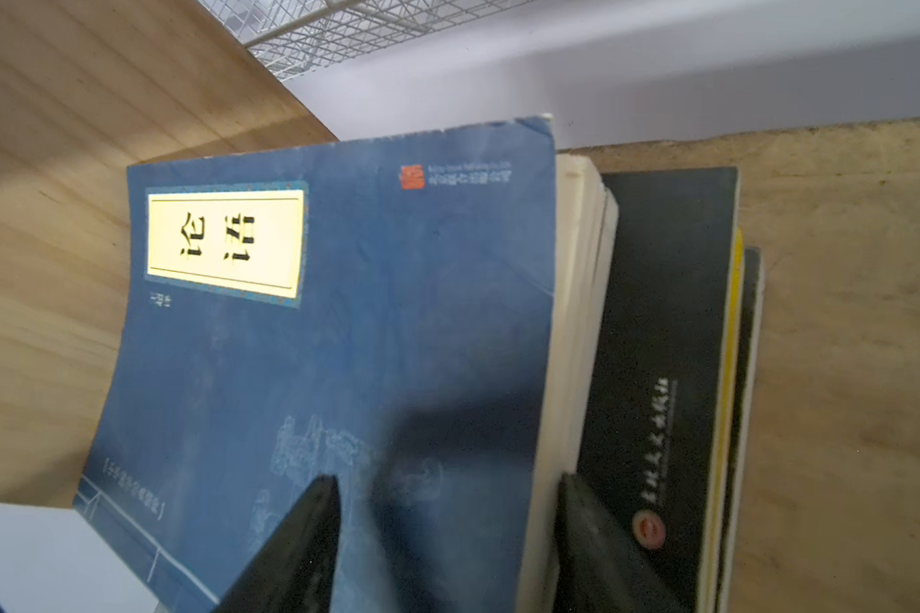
How much more must the gripper move forward for its fingers to be level with the book seen at (x=369, y=287)?
a) 5.6 centimetres
b) 0.9 centimetres
c) 1.6 centimetres
d) 3.0 centimetres
d
How far left or right of the fingertips is the book seen at (x=369, y=287) (centimeters)?
1.7 centimetres left.
If the end effector wanted to touch the yellow label, how should it shift along each of its own axes?
a) 7.2 centimetres left, then 2.1 centimetres down, then 7.3 centimetres forward
b) 7.2 centimetres left, then 2.1 centimetres up, then 7.3 centimetres forward
c) 7.2 centimetres right, then 2.1 centimetres up, then 7.3 centimetres forward
d) 7.2 centimetres right, then 2.1 centimetres down, then 7.3 centimetres forward
b
